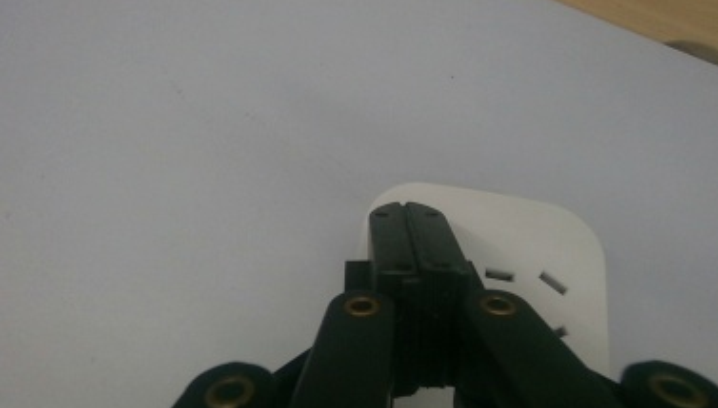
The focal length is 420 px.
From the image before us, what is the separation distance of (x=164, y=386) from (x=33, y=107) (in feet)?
0.443

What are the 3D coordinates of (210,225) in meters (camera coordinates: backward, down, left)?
(-0.153, 0.008, 0.055)

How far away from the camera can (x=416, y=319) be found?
0.241 feet

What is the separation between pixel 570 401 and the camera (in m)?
0.049

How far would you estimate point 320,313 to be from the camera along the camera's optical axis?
13.8 cm

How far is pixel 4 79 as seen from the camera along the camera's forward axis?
0.184m

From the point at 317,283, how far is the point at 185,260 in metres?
0.048

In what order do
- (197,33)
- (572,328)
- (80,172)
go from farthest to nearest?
(197,33) > (80,172) > (572,328)

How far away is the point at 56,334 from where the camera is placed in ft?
0.445

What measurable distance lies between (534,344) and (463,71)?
0.494 feet

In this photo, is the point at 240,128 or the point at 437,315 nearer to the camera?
the point at 437,315

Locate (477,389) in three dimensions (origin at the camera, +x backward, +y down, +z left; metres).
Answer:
(-0.064, 0.029, -0.018)

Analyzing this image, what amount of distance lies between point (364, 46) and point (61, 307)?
0.521ft

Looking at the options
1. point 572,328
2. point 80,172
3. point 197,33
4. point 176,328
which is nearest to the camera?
point 572,328

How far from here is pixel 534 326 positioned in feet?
0.207

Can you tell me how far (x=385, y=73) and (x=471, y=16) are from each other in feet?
0.183

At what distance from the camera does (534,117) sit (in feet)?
0.574

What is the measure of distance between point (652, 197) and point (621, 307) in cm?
4.8

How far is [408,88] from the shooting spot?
0.594 feet

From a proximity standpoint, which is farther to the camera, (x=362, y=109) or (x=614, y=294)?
(x=362, y=109)

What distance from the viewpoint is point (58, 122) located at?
173mm

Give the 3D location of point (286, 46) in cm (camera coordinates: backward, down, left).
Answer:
(-19.2, -7.2, 3.3)

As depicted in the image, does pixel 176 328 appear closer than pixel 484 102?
Yes
